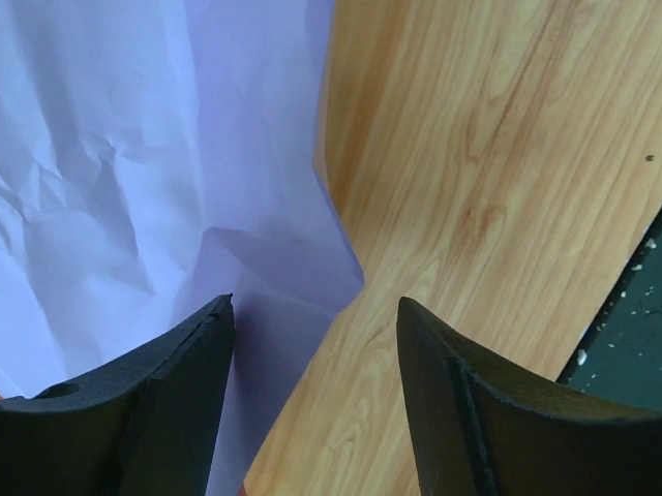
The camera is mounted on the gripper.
How distant is the surface at (237,395) from the surface at (361,37)? No need to be exact. Write numbers in words.
fifteen centimetres
At what distance from the camera does the surface at (138,124) appear? No need to be exact. Write numbers in words.
nineteen centimetres
If I drew a straight line from the surface at (329,469) to the surface at (10,189), how long would it be? No need to be exact. Write numbers in words.
twenty-four centimetres
Can you tell how much farther the camera is from the surface at (329,469) than from the surface at (361,37)? No need to be exact. Write numbers in words.
nine centimetres
In this picture, how far from the camera is the surface at (232,117)? No need to be exact. Write numbers in words.
eighteen centimetres
Range to the surface at (237,395)? No need to be exact. Write numbers in words.
fifteen centimetres
What's the distance from my viewpoint to the surface at (10,189)? No need to be exact. Write numbers in words.
nineteen centimetres
From the camera, how far is the surface at (472,112)? No need to be exact. Write numbers in words.
nineteen centimetres
